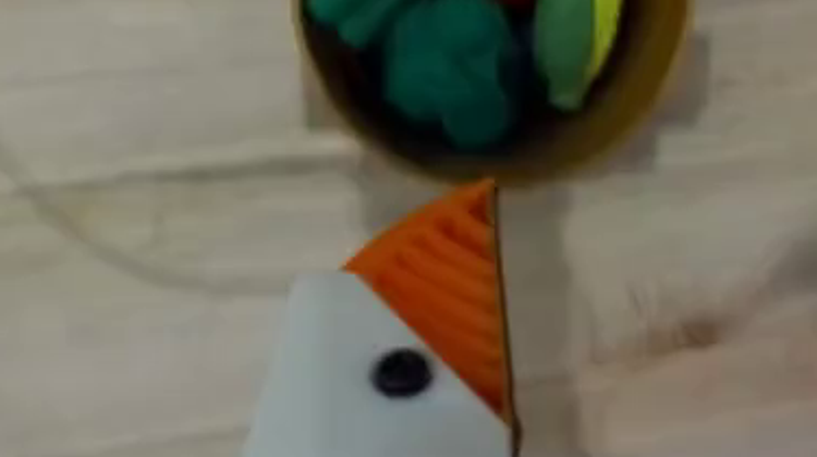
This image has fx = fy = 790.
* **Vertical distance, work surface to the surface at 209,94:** 0 cm
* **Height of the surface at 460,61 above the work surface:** 9 cm
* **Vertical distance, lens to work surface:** 37 cm
